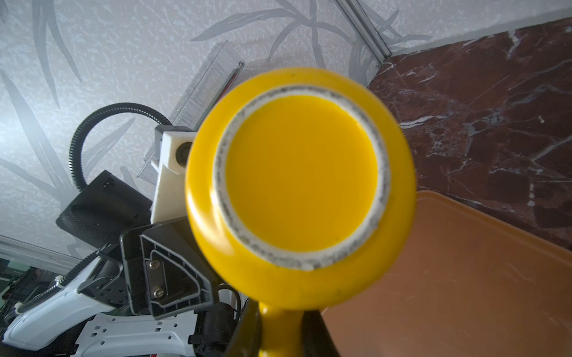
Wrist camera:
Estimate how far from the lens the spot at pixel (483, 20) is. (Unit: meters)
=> 0.397 meters
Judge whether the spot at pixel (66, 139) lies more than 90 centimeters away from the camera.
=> no
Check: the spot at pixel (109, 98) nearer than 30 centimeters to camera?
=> no
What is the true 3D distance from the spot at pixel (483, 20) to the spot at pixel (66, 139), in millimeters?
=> 958 millimeters
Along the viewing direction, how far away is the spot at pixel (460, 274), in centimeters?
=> 24.6 centimeters
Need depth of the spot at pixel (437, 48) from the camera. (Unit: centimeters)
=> 45.6 centimeters
